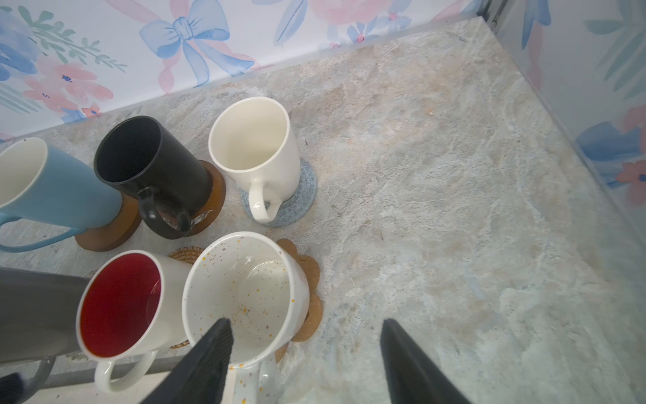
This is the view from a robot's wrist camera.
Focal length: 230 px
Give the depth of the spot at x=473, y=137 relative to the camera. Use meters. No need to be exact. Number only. 0.29
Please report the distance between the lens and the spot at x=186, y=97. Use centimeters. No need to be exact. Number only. 42
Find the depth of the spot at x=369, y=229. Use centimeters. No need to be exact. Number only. 27
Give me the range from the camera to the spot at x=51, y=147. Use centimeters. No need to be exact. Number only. 25
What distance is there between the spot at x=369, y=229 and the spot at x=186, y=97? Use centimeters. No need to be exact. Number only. 39
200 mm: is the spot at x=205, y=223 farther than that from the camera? yes
